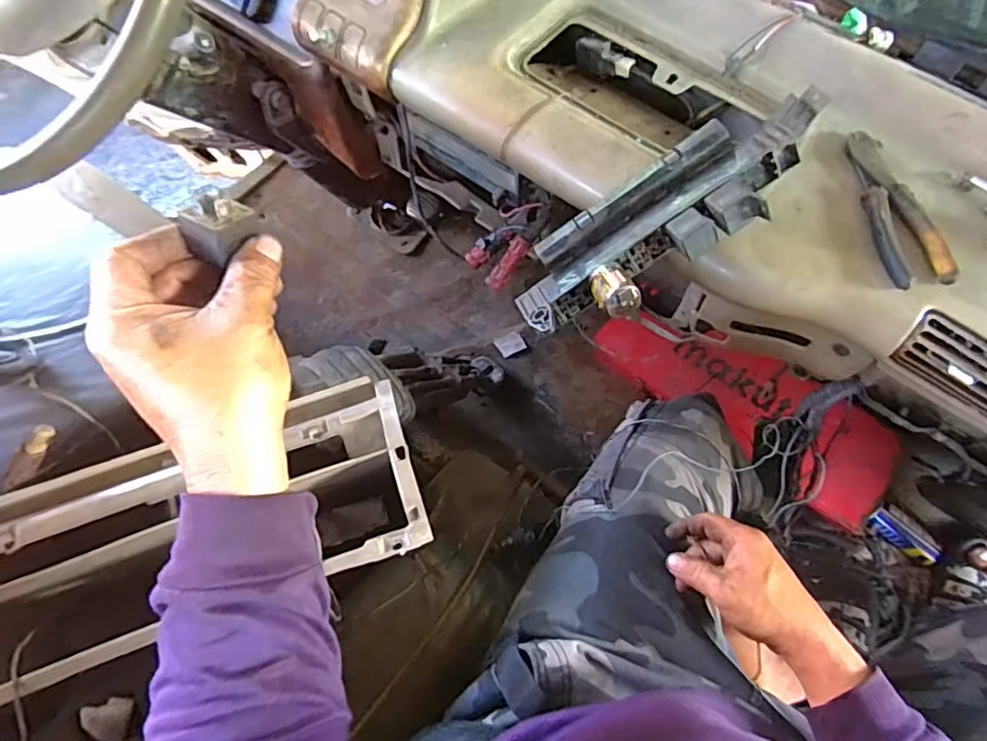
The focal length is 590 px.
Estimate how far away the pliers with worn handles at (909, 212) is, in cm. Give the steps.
Opposite edges: (870, 135), (941, 283)
True span ≈ 14.8 cm
Span in pixels = √((941 − 870)² + (283 − 135)²) = 164 px
Distance = focal length × true span ÷ span in pixels = 590 × 14.8 ÷ 164 = 53.2 cm
